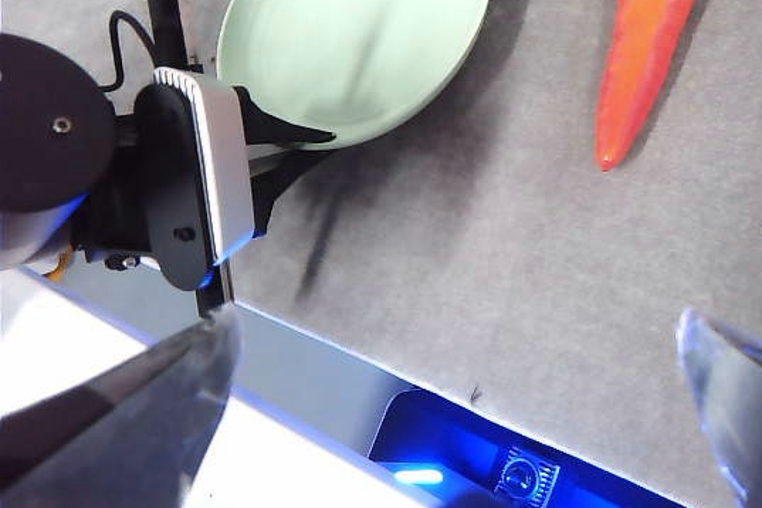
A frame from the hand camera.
> Relative to the hand, does the carrot seen at 652,23 fall on the left or right? Reply in plain English.
Should be right.
> Given the gripper's current pointing direction, how far ahead of the fingertips is the carrot seen at 652,23? Reply in plain English.
Roughly 20.9 centimeters ahead of the tips.
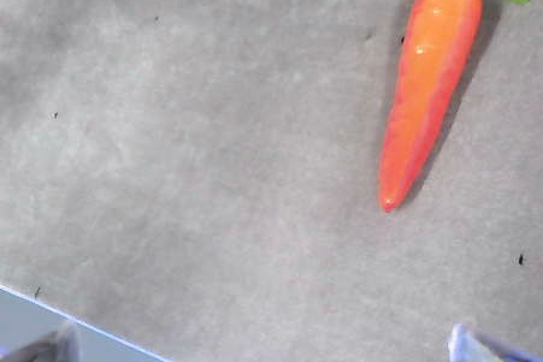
> Relative to the hand, does the carrot seen at 423,85 fall on the left or right? Reply in plain English.
Should be right.
> Given the gripper's current pointing direction, how far ahead of the fingertips is the carrot seen at 423,85? Reply in plain English.
Roughly 21.3 centimeters ahead of the tips.
